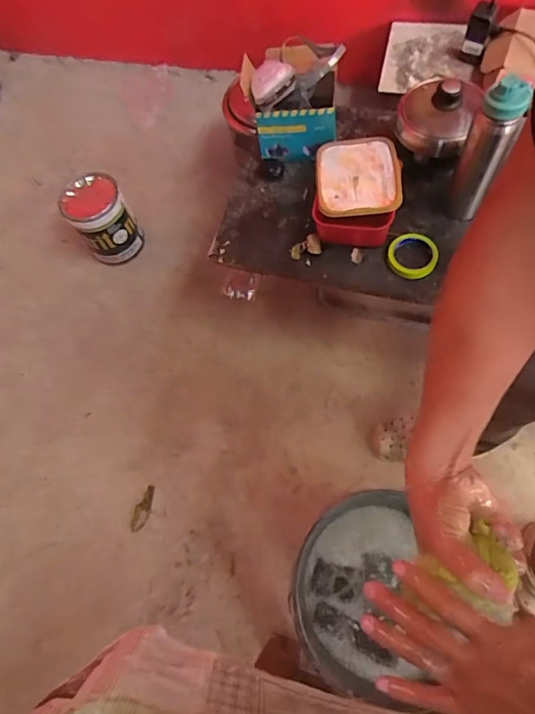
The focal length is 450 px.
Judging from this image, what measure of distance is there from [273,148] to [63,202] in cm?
54.5

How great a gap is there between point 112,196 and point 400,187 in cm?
70.2

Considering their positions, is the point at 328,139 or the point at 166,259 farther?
the point at 166,259

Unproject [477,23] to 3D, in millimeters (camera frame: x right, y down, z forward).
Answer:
(516, -821, 1107)

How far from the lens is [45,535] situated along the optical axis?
1.04 m

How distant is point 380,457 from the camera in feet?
3.42

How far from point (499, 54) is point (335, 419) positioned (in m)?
1.02

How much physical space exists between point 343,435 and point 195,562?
44.8cm

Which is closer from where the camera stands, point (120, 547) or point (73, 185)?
point (120, 547)

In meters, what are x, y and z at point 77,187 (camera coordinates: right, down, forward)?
(-0.481, -0.428, 1.139)

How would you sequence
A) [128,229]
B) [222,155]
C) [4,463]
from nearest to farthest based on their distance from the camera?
1. [4,463]
2. [128,229]
3. [222,155]

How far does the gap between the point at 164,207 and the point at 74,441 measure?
2.539ft

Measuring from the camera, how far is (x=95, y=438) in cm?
112.4

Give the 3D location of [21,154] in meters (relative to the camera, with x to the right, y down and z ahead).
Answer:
(-0.745, -0.613, 1.363)

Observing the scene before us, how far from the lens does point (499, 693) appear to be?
331mm

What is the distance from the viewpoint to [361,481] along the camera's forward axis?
3.425 feet

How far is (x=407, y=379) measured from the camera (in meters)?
1.12

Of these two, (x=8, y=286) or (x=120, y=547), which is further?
(x=8, y=286)

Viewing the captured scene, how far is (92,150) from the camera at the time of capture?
1.38 m

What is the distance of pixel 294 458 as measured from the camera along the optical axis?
1091 millimetres

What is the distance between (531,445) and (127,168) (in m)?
1.37

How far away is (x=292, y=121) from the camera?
0.93 meters

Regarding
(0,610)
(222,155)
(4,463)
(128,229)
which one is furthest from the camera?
(222,155)
